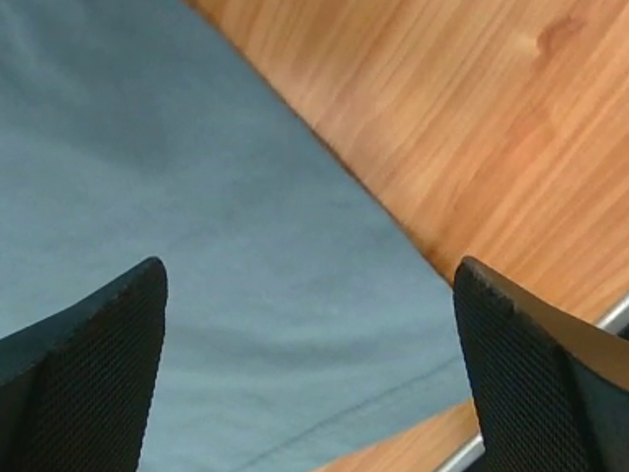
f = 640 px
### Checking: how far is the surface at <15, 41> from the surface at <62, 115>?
2.0 cm.

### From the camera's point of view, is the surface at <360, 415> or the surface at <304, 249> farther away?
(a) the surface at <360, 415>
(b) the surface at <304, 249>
a

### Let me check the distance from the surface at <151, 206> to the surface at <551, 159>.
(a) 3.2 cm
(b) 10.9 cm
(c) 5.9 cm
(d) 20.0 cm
b

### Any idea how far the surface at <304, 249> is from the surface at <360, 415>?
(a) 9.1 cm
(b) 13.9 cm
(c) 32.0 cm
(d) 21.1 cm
a

